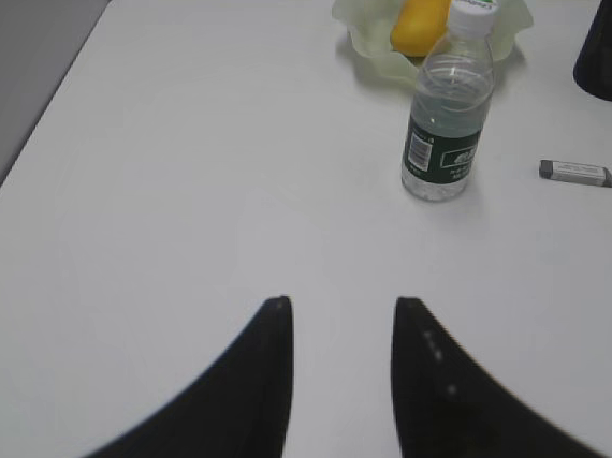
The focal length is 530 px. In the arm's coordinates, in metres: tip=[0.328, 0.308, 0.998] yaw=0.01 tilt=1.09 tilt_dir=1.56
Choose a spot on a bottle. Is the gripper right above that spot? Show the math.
Bottle: at (448, 117)
Going straight down, the gripper lands: below the image
Gap right in the image ~ 0.088 m
Gap up in the image ~ 0.248 m
Image right, in the arm's axes = (cos(yaw), sin(yaw)) = (cos(0.01), sin(0.01)) = (1.000, 0.010)
Image up, in the arm's axes = (-sin(yaw), cos(yaw)) = (-0.010, 1.000)
Move = gap right * image right + gap up * image up = 0.088 * (1.000, 0.010) + 0.248 * (-0.010, 1.000) = (0.086, 0.249) m
Goal = tip + move = (0.328, 0.308) + (0.086, 0.249) = (0.414, 0.557) m
Distance to move = sqrt(0.086**2 + 0.249**2) = 0.263 m
Lined up (within 0.02 m)? 0.263 >= 0.02, so no
